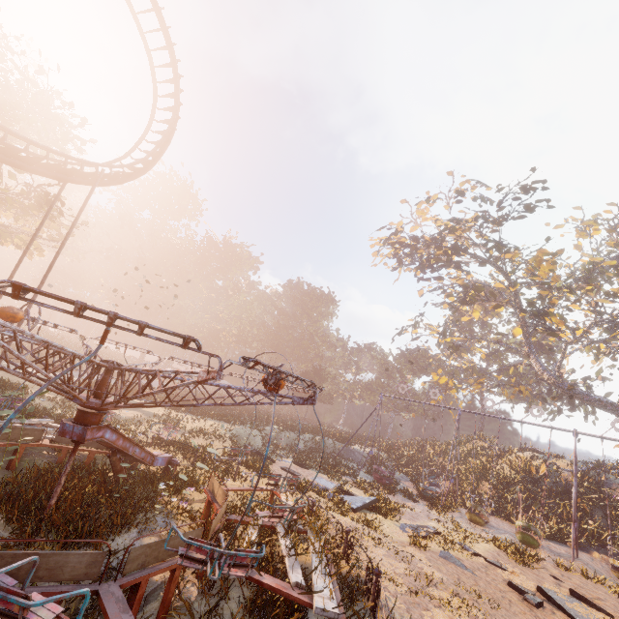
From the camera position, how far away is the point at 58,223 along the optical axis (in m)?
25.7

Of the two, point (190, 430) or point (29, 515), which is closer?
point (29, 515)

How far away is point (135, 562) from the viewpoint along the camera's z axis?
15.0 feet

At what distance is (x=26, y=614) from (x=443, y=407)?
22899 mm

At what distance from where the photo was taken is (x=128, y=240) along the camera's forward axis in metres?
60.0

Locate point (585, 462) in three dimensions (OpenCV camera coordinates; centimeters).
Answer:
(2282, 1267, 2558)

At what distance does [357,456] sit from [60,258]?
79852 millimetres

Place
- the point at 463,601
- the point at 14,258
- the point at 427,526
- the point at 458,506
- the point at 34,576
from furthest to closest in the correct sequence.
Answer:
the point at 14,258, the point at 458,506, the point at 427,526, the point at 463,601, the point at 34,576

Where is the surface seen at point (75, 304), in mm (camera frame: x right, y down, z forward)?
(-2329, -53, 3086)

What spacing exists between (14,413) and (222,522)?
235 inches

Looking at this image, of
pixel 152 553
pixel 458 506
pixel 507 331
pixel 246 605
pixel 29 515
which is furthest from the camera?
pixel 507 331

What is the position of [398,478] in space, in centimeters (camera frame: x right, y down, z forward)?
(734, 1385, 2541)

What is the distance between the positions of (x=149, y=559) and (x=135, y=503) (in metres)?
4.23

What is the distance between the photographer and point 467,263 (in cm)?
2950

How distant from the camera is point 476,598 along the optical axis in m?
8.09

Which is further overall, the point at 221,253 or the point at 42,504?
the point at 221,253

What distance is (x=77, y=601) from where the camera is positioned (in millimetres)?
4949

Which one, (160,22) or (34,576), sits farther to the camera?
(160,22)

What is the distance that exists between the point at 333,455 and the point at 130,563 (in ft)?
79.0

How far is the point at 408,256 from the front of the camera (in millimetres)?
32844

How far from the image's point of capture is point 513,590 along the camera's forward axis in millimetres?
9977

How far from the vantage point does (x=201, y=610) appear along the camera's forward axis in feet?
17.1

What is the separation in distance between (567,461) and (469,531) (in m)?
15.9
